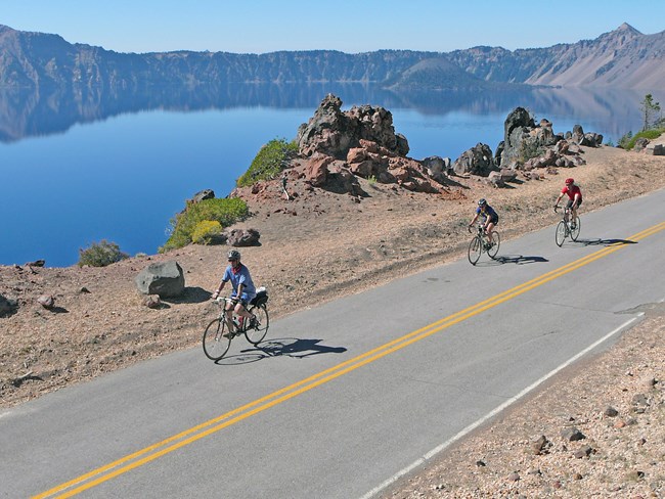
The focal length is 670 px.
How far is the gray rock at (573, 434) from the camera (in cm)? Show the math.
Edges: (561, 437), (584, 435)
Real span ~ 33.2 cm
Span in pixels = sqrt((584 - 561)**2 + (437 - 435)**2) = 23 px
Depth = focal length * real span / span in pixels = 670 * 33.2 / 23 = 967.1 cm
